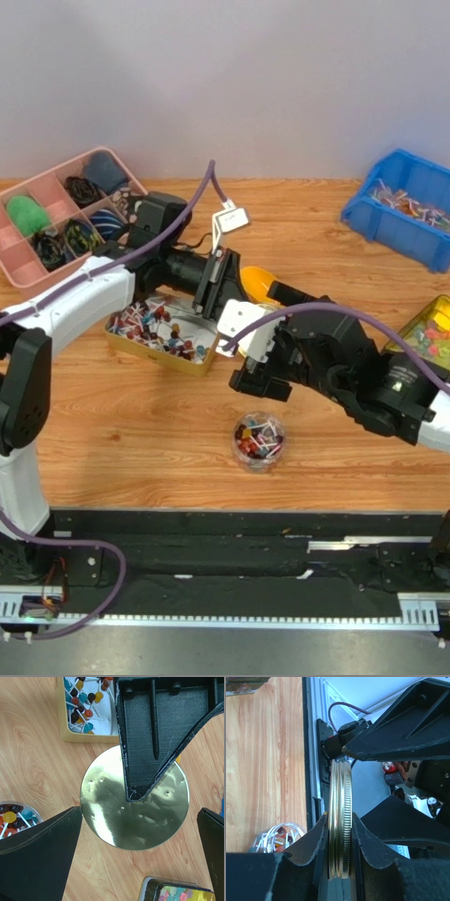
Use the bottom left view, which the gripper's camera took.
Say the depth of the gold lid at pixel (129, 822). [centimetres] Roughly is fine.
15
